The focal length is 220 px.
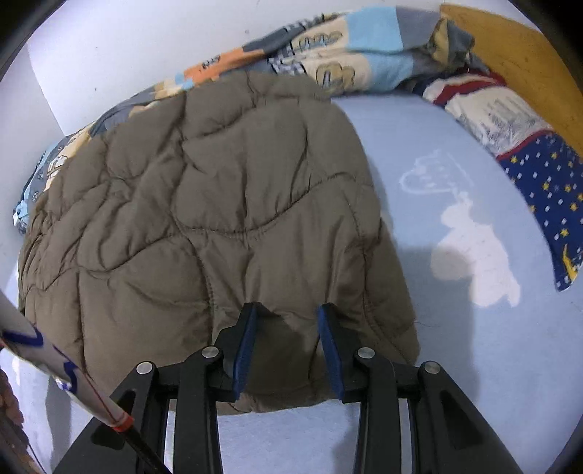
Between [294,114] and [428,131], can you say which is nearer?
[294,114]

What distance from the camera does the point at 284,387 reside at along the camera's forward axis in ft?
0.332

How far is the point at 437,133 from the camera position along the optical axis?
0.944 feet

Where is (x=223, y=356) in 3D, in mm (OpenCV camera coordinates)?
(-23, 37, 71)

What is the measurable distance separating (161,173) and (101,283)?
8.8 cm

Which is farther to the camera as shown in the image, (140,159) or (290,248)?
(140,159)

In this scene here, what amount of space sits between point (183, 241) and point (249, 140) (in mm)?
80

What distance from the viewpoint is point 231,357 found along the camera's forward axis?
71 mm

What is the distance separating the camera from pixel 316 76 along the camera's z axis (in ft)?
1.113

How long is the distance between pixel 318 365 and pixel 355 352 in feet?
0.125

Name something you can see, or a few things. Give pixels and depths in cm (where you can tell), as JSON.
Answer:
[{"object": "wooden headboard", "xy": [517, 55]}, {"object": "navy starred pillow", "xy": [547, 190]}, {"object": "cloud-print sheet", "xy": [474, 255], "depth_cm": 16.2}]

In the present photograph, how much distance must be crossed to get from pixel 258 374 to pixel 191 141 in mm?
169

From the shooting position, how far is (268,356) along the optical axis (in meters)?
0.102

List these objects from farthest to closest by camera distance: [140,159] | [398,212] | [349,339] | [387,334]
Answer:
[398,212], [140,159], [387,334], [349,339]

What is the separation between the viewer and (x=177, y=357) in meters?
0.098

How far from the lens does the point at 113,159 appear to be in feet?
0.515

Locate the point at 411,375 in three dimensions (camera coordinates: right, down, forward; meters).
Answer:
(0.045, 0.044, 0.062)

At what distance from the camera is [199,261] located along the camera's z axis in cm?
11.4
